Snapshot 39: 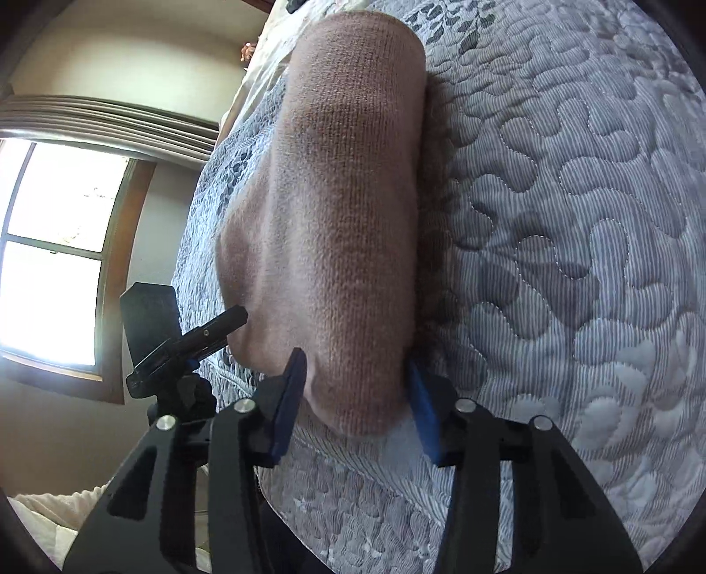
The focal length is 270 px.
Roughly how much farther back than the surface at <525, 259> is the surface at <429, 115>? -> 0.047 meters
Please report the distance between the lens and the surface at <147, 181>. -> 1.130 meters
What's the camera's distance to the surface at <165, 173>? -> 1.188 meters
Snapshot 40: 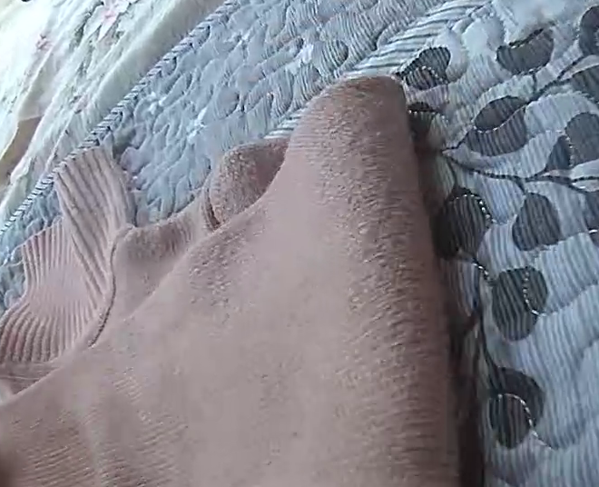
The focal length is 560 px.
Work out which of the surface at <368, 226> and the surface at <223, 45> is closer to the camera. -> the surface at <368, 226>
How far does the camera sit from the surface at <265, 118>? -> 0.269 meters
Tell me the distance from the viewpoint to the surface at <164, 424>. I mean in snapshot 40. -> 0.212 meters
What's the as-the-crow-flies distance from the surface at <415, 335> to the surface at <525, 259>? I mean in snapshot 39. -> 0.061 meters
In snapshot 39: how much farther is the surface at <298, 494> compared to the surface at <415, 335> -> 0.085 meters
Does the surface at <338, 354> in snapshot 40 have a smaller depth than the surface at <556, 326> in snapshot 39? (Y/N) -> N
